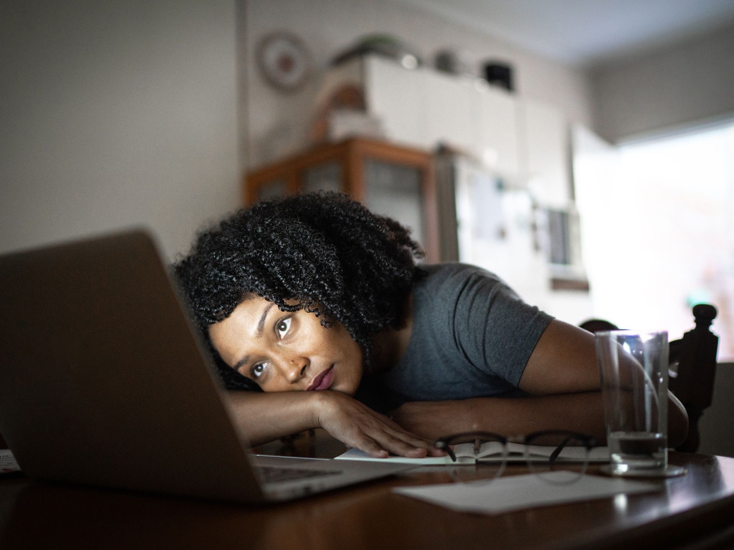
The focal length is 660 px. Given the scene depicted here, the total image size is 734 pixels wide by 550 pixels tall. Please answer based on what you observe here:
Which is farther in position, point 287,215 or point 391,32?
point 391,32

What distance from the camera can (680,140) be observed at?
485 centimetres

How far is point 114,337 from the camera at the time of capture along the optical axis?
0.49 meters

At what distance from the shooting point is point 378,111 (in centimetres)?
315

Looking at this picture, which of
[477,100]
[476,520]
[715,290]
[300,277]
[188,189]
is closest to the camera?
[476,520]

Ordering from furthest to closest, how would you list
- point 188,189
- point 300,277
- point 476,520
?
point 188,189, point 300,277, point 476,520

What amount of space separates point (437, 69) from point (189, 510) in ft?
12.0

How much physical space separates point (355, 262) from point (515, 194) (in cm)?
250

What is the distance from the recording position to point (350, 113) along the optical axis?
115 inches

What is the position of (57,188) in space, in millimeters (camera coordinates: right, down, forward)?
(-1203, -336, 2542)

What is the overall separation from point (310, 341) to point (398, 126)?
2.41 metres

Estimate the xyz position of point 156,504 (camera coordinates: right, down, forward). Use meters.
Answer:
(-0.17, 0.19, 0.54)

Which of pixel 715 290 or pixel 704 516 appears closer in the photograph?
pixel 704 516

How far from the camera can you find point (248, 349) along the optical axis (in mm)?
1004

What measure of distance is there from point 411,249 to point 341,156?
5.03ft

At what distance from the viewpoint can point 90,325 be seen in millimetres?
497

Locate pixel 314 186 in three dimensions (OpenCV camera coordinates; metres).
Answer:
(-0.23, -0.38, 2.85)

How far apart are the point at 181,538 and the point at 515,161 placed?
151 inches

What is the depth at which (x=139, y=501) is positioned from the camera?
0.56 metres

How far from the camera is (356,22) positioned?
370cm

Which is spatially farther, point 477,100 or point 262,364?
point 477,100

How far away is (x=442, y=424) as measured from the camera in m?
0.85

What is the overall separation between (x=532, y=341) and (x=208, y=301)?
49 centimetres
